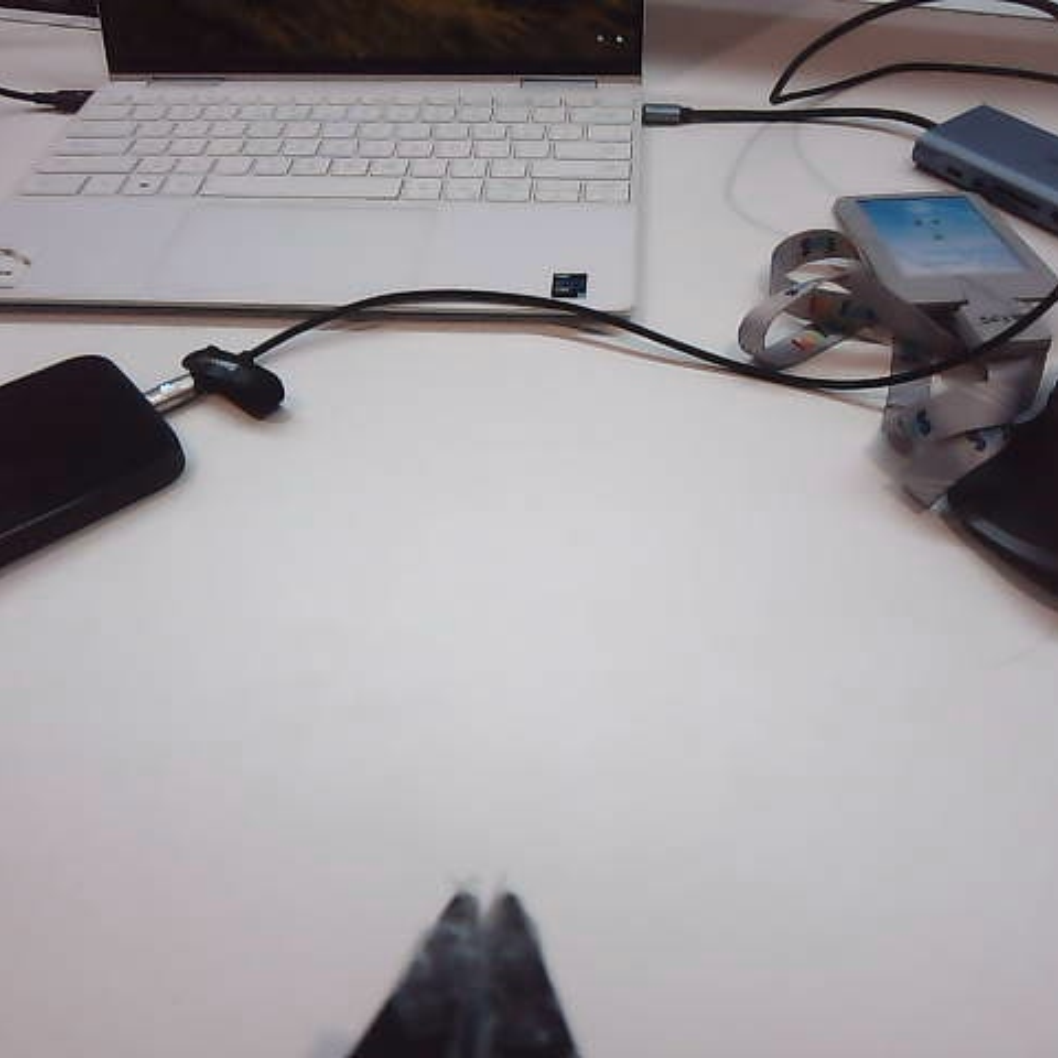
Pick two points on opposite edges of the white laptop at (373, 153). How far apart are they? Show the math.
Actual size ≈ 29.2 cm
Edges: (52, 151), (638, 155)
Size in the image = √((638 − 52)² + (155 − 151)²) = 586 px
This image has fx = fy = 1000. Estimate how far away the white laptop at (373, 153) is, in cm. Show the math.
Depth = focal length × actual size / size in the image = 1000 × 29.2 / 586 = 49.8 cm
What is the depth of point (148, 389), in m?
0.39
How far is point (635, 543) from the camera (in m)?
0.33
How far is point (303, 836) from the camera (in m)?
0.26
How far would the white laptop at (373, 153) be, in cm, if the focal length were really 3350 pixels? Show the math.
Depth = focal length × actual size / size in the image = 3350 × 29.2 / 586 = 166.9 cm
